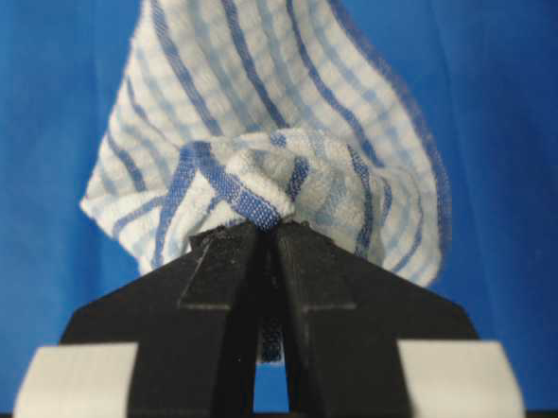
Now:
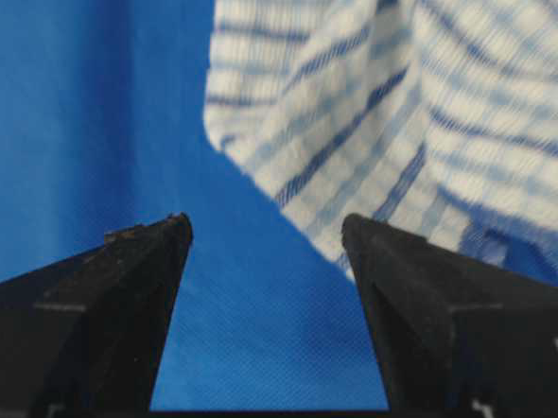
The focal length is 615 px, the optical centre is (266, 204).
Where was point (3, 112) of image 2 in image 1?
[39, 290]
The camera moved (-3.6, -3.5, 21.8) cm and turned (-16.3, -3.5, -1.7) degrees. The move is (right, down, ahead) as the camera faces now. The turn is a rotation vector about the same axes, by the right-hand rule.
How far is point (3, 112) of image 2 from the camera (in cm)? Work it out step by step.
Match in image 1: (39, 290)
Lens distortion: small
Corrected for the turn = (39, 290) rotated by (16.3, 3.5, 1.7) degrees = (81, 108)
Disparity in x = 81 - 3 = 78 px
Pixels from centre = 81 - 266 = -185 px
Depth = (focal length * move right - pixels from centre * move ahead) / disparity = (615 * (-3.6) - (-185) * 21.8) / 78 = (-2214 - (-4033)) / 78 = 1819 / 78 = 23.3 cm
